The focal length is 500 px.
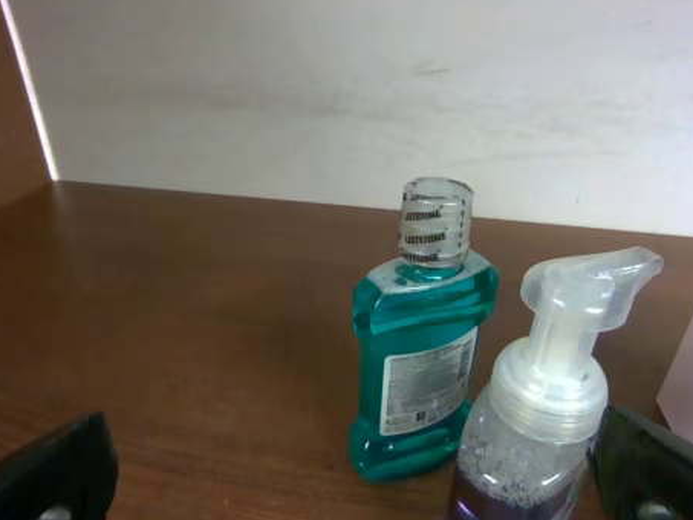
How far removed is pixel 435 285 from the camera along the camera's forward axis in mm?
225

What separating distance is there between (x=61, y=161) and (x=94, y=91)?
12.3 centimetres

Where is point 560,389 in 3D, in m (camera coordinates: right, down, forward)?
(0.075, 0.045, 0.170)

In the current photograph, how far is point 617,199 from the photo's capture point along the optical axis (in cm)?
57.4

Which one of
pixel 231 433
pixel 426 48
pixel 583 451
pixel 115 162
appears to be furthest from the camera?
pixel 115 162

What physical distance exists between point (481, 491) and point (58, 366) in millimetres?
329

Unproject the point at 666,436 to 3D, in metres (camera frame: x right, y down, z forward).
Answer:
(0.051, 0.028, 0.077)

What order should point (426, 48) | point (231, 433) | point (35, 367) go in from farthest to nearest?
point (426, 48) → point (35, 367) → point (231, 433)

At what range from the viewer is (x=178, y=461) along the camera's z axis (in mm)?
300

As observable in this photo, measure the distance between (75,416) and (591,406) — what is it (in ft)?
1.030

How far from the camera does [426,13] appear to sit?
1.727 feet

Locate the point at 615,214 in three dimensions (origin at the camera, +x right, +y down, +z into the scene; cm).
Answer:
(32.3, -5.4, 58.3)

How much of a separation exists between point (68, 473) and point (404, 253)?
0.547 ft

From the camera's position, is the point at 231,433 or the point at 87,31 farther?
the point at 87,31

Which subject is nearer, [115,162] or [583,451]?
[583,451]

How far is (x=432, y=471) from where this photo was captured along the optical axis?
29.3 centimetres

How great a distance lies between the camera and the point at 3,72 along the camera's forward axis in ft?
2.044

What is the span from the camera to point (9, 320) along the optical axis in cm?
42.6

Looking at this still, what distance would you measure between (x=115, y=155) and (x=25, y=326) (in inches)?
13.04

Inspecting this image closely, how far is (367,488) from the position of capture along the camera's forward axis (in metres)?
0.284

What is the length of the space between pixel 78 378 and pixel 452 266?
0.955 ft

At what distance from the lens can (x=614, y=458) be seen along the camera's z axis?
0.087 metres

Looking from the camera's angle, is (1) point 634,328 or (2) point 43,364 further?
(1) point 634,328
